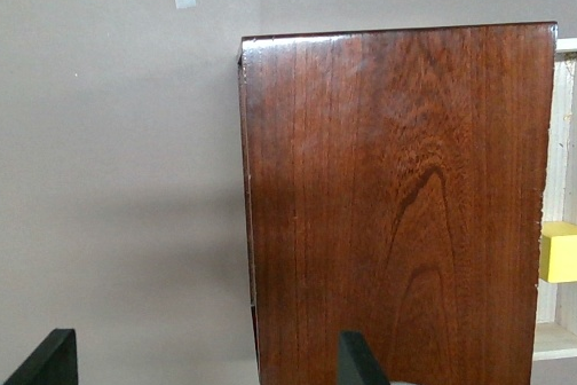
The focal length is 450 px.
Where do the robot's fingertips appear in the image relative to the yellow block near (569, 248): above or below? The robot's fingertips appear below the yellow block near (569, 248) in the image.
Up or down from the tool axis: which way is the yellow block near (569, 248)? Move down.
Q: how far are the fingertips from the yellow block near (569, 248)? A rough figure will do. Around 42 cm to the yellow block near (569, 248).
